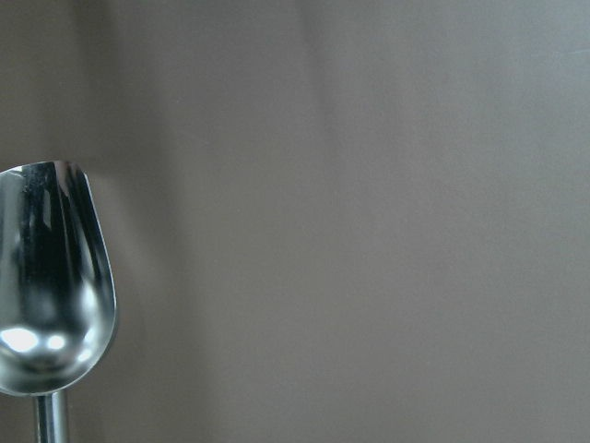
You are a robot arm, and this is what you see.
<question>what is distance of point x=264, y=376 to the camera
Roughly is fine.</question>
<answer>32 cm</answer>
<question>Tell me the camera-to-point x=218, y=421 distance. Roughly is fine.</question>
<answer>32 cm</answer>
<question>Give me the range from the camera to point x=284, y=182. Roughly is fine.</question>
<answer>30 cm</answer>
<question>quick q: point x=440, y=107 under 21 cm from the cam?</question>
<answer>no</answer>
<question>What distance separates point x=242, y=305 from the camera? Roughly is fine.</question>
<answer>31 cm</answer>
